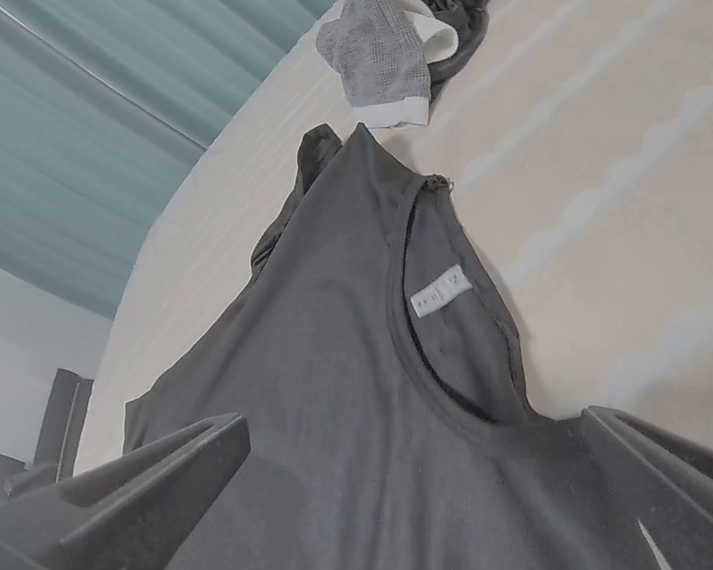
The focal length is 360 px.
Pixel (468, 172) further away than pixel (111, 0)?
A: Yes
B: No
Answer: B
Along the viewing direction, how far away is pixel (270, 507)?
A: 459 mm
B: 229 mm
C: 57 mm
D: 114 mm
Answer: B
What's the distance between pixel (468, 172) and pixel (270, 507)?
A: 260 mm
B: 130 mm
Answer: A
